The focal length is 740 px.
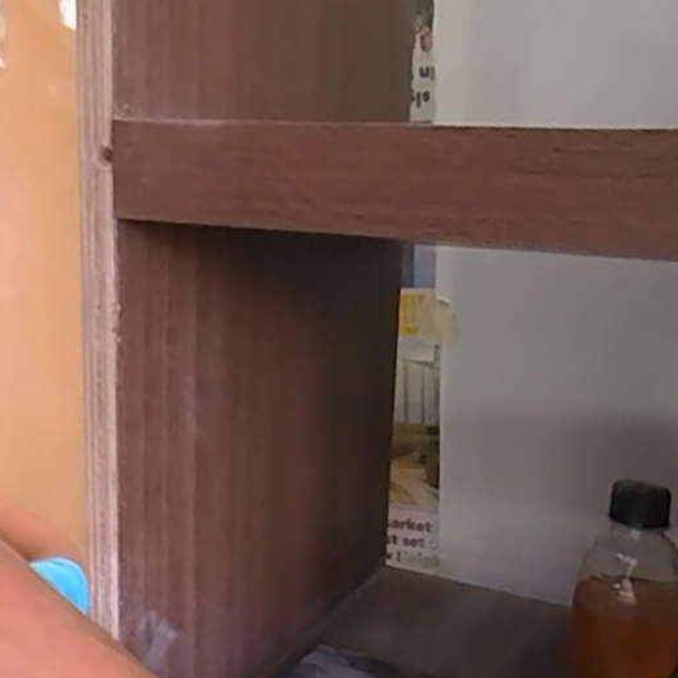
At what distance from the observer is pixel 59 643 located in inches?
12.90

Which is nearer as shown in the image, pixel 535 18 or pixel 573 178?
pixel 573 178

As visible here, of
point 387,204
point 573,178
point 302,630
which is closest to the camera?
point 573,178

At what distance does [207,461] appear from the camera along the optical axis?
411 mm

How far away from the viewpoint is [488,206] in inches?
10.26

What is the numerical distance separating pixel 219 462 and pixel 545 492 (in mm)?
365

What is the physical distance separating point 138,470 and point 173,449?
2.4 centimetres

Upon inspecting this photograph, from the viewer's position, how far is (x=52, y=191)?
140.6cm

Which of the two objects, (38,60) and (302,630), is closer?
(302,630)

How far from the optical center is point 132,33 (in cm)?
33.8

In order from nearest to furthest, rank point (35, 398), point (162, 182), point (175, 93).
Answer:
point (162, 182) < point (175, 93) < point (35, 398)

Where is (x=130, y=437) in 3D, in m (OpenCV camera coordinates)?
(-0.096, 0.047, 0.360)

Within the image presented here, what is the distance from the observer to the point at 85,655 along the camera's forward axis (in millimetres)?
331

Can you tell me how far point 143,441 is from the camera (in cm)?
36.9

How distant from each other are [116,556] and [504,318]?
40.7cm

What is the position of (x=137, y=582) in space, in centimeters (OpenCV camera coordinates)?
(-9.7, 11.9, 36.9)

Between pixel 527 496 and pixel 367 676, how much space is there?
268 millimetres

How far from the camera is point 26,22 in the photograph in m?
1.447

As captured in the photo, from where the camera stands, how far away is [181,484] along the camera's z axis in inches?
15.56

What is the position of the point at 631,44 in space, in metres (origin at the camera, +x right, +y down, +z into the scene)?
(0.240, -0.240, 0.596)

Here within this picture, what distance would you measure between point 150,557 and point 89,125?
20.4 centimetres

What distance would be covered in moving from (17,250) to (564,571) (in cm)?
113.1

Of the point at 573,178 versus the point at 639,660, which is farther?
the point at 639,660
